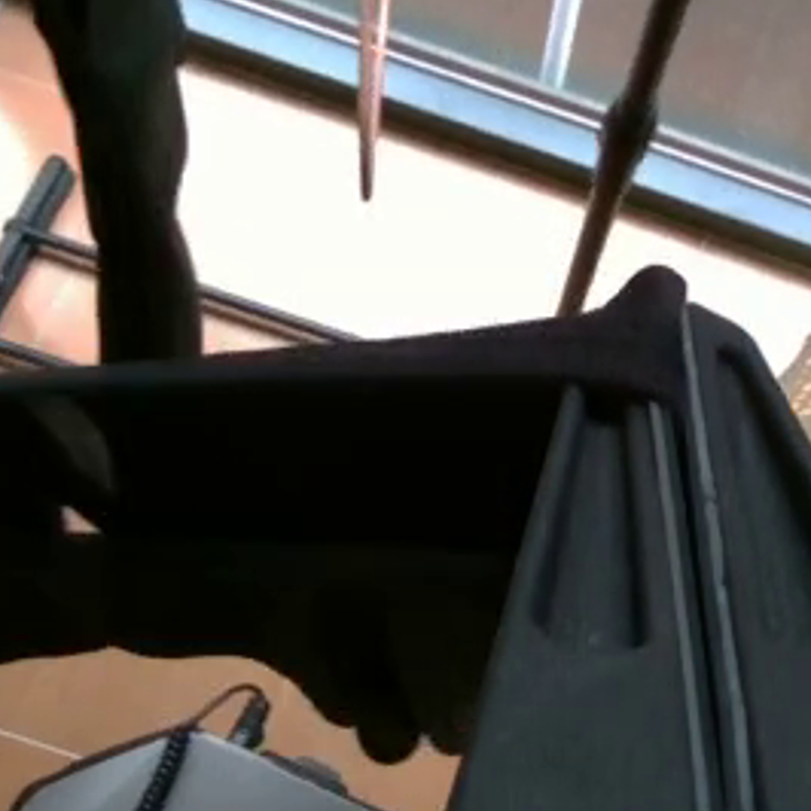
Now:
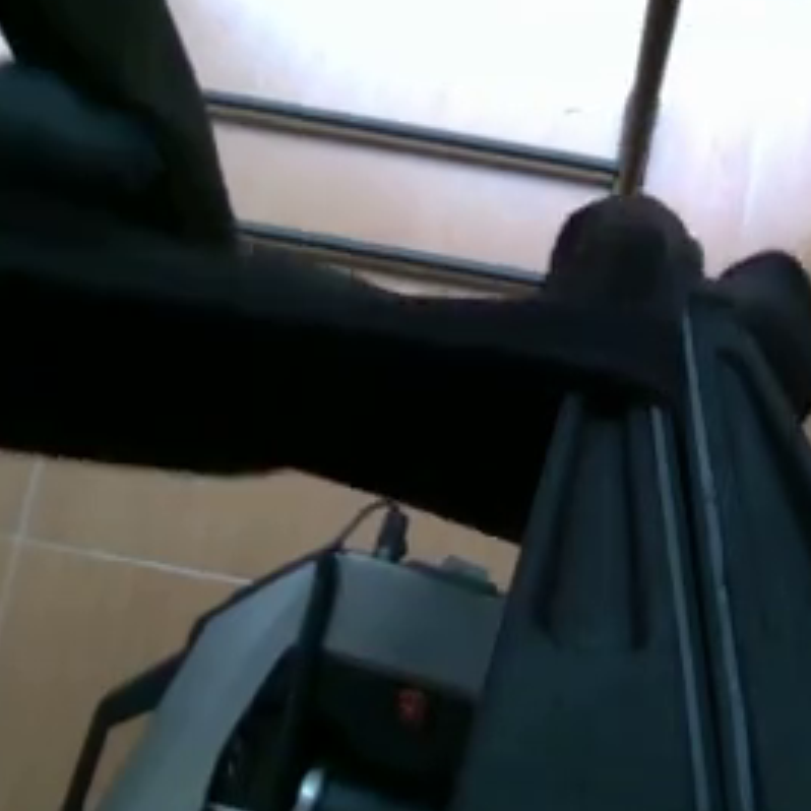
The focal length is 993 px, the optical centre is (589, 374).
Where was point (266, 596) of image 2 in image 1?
[105, 770]
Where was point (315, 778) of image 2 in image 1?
out of view
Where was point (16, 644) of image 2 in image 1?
out of view
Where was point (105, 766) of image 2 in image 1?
out of view
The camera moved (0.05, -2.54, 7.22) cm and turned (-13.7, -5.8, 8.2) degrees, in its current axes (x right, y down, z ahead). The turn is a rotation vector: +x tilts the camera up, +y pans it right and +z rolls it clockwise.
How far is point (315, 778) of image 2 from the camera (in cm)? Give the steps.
Same point in image 1: out of view, so can't triangulate
Depth by eye ≈ 100.0 cm
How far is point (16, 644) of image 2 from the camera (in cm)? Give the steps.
Same point in image 1: out of view, so can't triangulate
Depth by eye ≈ 118.3 cm
